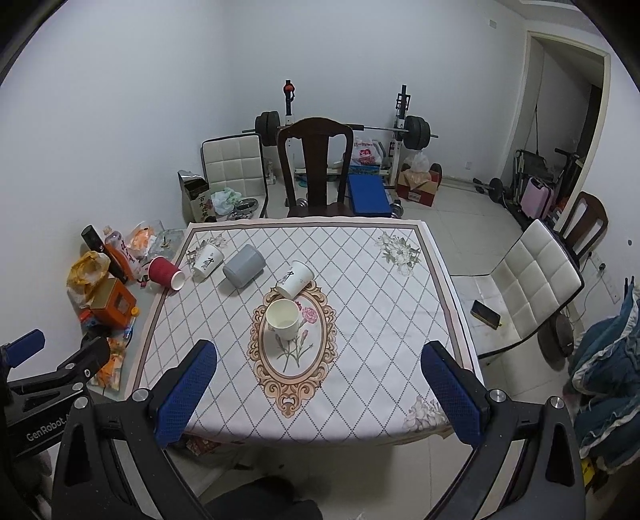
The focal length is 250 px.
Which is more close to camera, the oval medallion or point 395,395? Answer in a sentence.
From the camera's viewpoint, the closer of the oval medallion and point 395,395 is point 395,395.

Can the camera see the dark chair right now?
Yes

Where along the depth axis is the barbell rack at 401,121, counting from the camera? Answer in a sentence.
Seen from the camera, the barbell rack at 401,121 lies at a depth of 1.835m.

